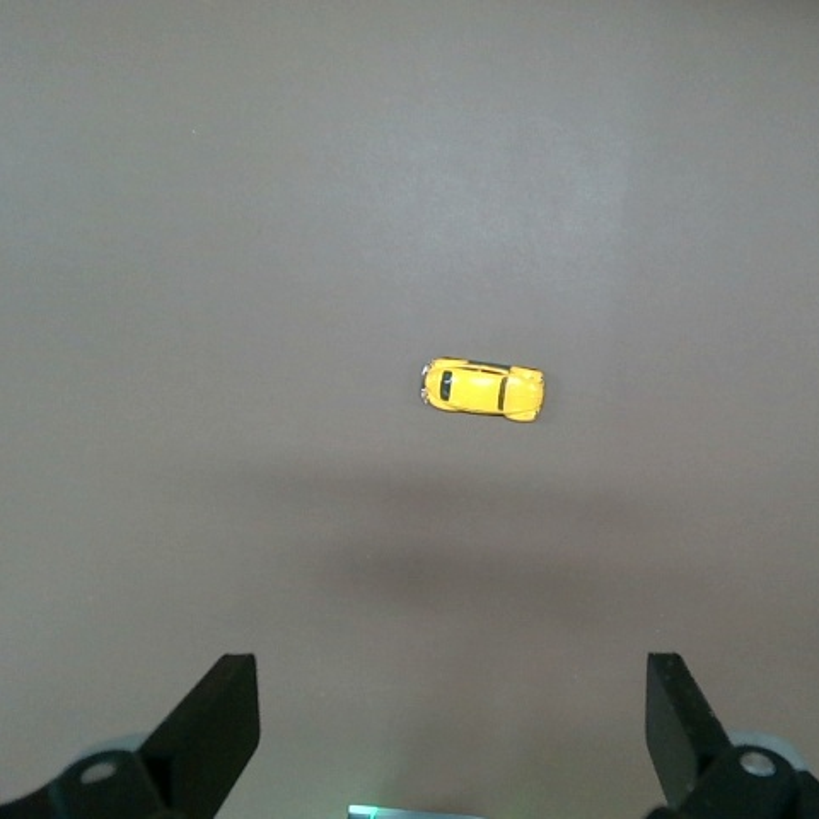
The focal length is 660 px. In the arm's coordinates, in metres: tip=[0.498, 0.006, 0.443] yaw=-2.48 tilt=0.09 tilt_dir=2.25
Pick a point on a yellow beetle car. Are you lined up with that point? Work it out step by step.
Yellow beetle car: at (458, 384)
Spot straight below the gripper: (482, 402)
Offset right in the picture ≈ -0.021 m
Offset up in the picture ≈ 0.015 m
Picture right, in the arm's axes = (cos(yaw), sin(yaw)) = (cos(-2.48), sin(-2.48)) = (-0.789, -0.614)
Picture up, in the arm's axes = (-sin(yaw), cos(yaw)) = (0.614, -0.789)
Move = offset right * picture right + offset up * picture up = -0.021 * (-0.789, -0.614) + 0.015 * (0.614, -0.789) = (0.026, 0.001) m
Goal = tip + move = (0.498, 0.006) + (0.026, 0.001) = (0.524, 0.007) m
Distance to move = sqrt(0.026^2 + 0.001^2) = 0.026 m
Lined up (within 0.02 m)? 0.026 >= 0.02, so no
